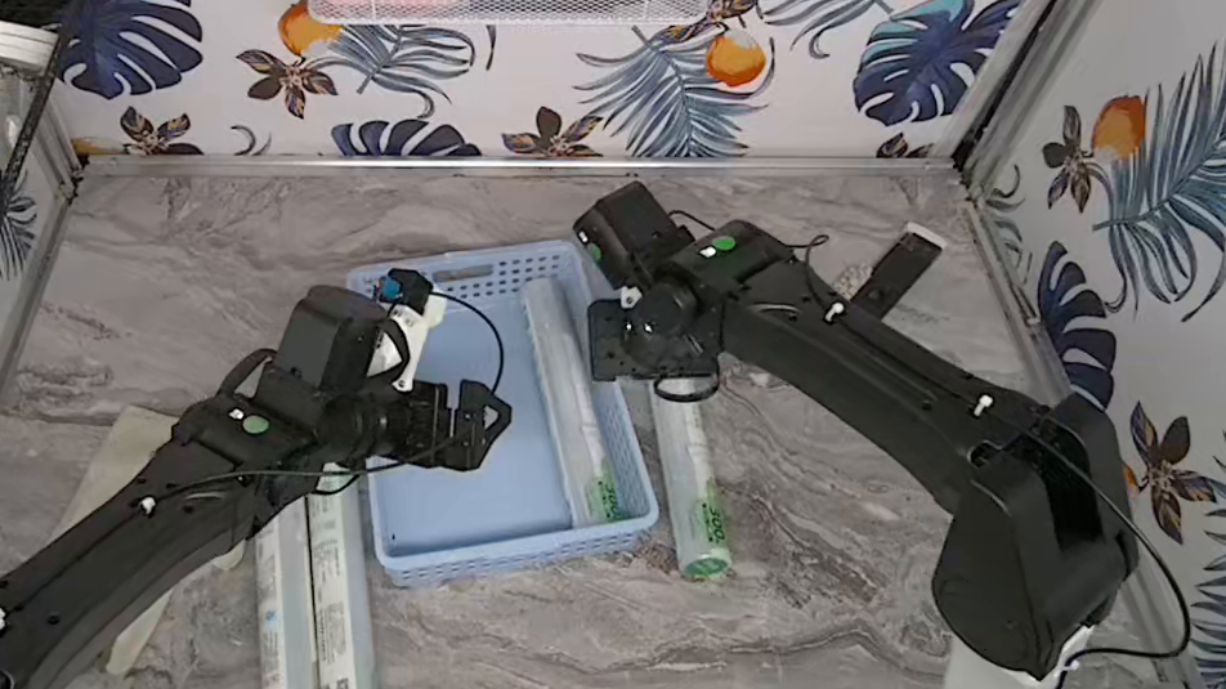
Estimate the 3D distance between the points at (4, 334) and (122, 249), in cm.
16.6
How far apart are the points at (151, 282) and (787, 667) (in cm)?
79.2
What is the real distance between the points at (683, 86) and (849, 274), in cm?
30.4
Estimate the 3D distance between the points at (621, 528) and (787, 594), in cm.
17.2
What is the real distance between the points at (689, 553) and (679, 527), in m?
0.027
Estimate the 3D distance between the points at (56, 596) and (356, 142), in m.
0.870
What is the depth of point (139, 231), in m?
1.172
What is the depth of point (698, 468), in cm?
92.9
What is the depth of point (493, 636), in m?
0.868
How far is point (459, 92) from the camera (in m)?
1.201
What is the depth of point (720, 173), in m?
1.257
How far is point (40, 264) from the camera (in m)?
1.195
